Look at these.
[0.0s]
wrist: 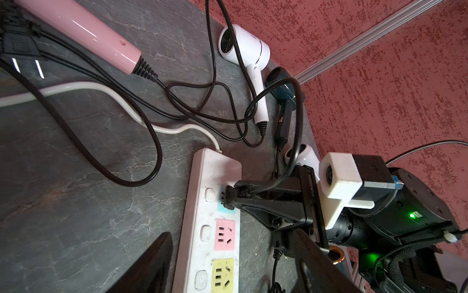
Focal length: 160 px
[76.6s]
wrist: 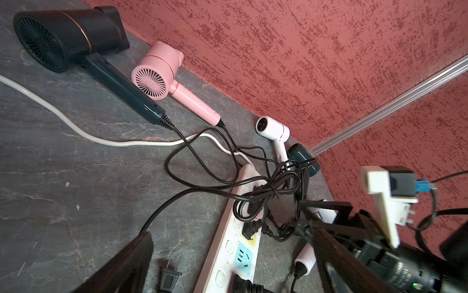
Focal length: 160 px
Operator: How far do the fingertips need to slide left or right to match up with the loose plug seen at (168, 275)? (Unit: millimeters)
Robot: left 78
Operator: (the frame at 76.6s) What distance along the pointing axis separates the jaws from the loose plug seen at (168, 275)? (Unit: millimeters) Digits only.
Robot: 51
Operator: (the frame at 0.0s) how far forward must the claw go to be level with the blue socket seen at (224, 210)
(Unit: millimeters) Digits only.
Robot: 101
